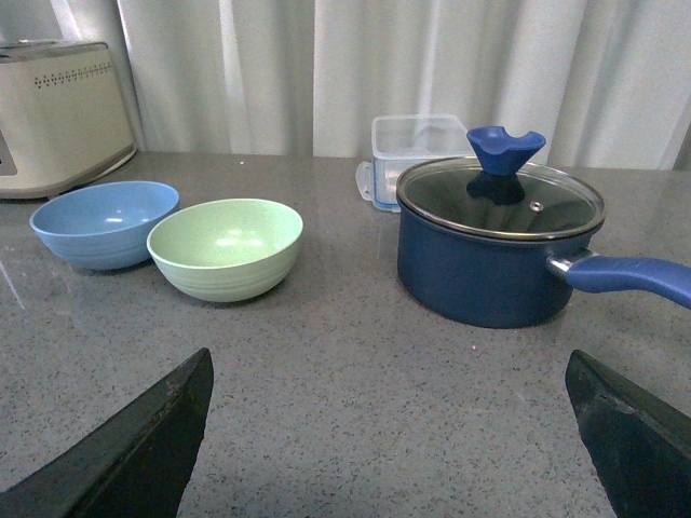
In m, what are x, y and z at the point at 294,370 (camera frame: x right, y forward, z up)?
(-0.038, 0.318, -0.079)

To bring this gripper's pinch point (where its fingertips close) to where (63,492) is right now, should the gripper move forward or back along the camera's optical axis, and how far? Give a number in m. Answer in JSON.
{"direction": "back", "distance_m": 0.041}

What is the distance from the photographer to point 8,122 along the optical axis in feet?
1.733

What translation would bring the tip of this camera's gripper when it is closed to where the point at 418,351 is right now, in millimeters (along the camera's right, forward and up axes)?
(49, 236, -46)

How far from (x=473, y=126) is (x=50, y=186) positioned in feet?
2.114

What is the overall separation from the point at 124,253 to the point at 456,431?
332mm

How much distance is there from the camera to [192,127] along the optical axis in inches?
30.32

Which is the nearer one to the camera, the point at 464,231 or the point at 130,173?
the point at 464,231

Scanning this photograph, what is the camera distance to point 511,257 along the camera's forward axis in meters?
0.314

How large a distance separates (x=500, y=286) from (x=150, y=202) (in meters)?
0.388

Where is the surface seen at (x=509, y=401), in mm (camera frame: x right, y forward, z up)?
(111, 292, -94)

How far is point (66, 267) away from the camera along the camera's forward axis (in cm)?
44.5

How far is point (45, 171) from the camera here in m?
0.570

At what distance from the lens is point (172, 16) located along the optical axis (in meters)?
0.668

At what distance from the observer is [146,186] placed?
19.36 inches

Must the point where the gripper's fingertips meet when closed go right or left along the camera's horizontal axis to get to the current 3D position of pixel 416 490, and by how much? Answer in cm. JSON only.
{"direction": "right", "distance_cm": 3.1}

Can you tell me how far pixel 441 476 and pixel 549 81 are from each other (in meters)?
0.626

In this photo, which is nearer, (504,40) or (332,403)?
(332,403)

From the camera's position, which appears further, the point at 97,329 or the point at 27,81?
the point at 27,81

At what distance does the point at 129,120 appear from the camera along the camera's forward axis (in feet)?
2.477

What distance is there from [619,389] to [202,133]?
2.661 ft

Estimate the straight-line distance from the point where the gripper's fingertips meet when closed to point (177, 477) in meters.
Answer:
0.048

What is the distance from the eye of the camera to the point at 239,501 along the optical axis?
23.3 centimetres

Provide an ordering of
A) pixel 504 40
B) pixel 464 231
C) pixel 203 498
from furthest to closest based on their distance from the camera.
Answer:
pixel 504 40
pixel 464 231
pixel 203 498

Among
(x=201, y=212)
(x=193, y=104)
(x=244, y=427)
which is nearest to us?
(x=244, y=427)

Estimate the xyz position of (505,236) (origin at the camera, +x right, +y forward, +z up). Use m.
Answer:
(0.114, 0.305, 0.019)

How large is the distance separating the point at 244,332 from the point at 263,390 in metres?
0.067
